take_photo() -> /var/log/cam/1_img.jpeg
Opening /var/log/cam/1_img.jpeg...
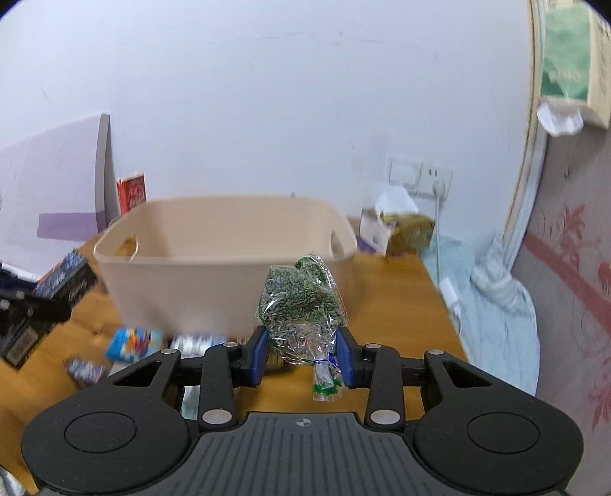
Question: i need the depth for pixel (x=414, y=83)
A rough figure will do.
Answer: 54 cm

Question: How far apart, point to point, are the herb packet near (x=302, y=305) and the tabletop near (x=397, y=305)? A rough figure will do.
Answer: 31 cm

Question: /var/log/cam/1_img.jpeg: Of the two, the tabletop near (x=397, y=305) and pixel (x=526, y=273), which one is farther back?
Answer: pixel (x=526, y=273)

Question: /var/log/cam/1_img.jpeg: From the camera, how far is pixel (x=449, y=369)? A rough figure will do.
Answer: 8 cm

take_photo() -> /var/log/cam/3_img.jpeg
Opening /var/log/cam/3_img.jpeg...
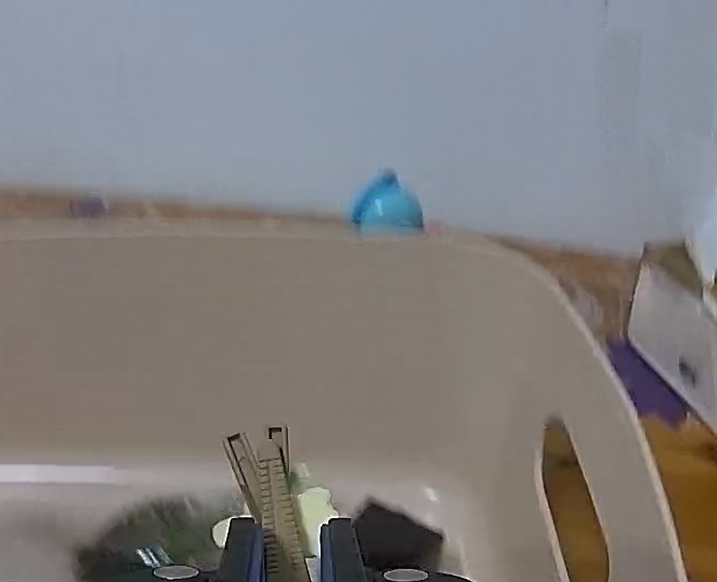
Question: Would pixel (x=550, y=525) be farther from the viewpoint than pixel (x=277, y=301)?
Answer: no

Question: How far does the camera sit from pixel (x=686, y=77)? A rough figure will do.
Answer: 51 cm

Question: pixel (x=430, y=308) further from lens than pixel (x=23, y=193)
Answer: no

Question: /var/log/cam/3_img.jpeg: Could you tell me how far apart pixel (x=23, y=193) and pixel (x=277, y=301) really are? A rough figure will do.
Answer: 40 cm

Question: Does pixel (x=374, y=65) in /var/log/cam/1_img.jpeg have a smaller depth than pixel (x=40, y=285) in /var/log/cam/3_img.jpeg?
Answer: no

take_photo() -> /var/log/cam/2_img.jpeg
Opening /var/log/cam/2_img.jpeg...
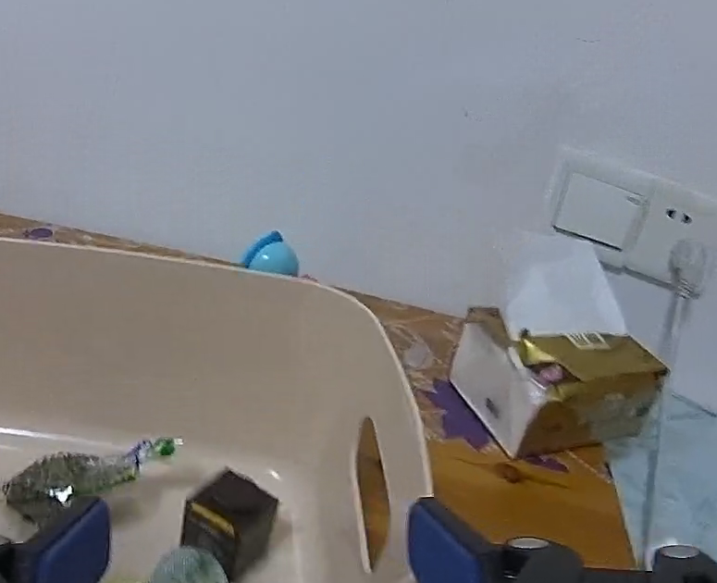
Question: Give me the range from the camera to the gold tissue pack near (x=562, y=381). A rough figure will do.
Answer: 44 cm

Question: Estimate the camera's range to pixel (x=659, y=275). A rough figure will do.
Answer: 60 cm

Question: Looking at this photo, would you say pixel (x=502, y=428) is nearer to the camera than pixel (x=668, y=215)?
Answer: yes

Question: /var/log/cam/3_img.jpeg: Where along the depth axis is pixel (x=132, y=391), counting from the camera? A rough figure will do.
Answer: 33 cm

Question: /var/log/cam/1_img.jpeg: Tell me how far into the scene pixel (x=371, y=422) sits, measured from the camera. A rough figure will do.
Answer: 6 cm

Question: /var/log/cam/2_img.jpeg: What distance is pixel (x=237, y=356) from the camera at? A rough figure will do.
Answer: 35 cm

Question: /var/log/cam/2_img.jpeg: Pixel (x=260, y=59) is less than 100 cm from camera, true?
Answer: yes

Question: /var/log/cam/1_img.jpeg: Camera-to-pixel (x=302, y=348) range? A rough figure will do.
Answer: 14 cm

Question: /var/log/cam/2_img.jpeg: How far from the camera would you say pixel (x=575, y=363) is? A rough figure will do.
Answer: 46 cm

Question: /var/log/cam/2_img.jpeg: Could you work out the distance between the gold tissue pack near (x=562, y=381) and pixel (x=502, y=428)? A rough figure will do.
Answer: 5 cm

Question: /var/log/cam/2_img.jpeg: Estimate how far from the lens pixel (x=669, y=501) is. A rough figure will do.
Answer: 52 cm

